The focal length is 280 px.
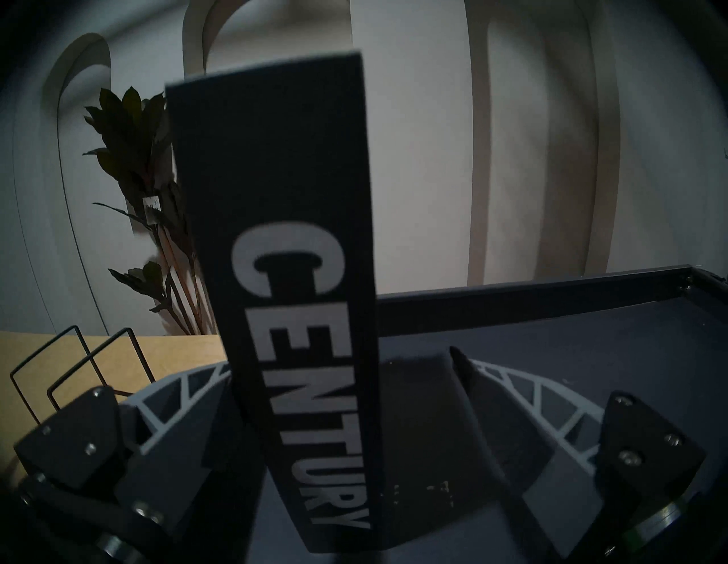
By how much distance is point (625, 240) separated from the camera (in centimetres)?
123.3

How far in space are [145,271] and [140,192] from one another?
35.2cm

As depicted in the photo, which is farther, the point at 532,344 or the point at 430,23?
the point at 430,23

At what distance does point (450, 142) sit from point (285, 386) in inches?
52.03

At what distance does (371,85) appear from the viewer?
3.604ft

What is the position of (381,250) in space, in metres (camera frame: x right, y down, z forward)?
(0.107, -0.148, 1.358)

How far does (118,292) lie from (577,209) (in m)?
2.993

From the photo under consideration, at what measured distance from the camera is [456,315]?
330mm

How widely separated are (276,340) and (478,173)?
1550 millimetres

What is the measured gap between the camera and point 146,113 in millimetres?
943

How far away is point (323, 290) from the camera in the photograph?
0.245 ft

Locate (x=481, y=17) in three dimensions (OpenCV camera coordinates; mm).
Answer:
(596, -1298, 1097)

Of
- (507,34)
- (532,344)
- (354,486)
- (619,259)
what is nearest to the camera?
(354,486)

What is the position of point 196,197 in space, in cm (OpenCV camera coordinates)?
(-4.1, -2.1, 6.5)

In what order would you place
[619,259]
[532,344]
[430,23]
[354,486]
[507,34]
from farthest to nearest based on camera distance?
[619,259]
[507,34]
[430,23]
[532,344]
[354,486]

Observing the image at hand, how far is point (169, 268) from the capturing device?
127.2cm

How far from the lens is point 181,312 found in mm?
1463

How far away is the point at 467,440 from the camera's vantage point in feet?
0.658

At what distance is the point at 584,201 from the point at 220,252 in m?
1.883

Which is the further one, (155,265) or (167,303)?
(167,303)

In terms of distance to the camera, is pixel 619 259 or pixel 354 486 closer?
pixel 354 486

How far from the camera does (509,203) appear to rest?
1.415 metres

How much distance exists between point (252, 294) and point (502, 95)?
165.2 centimetres
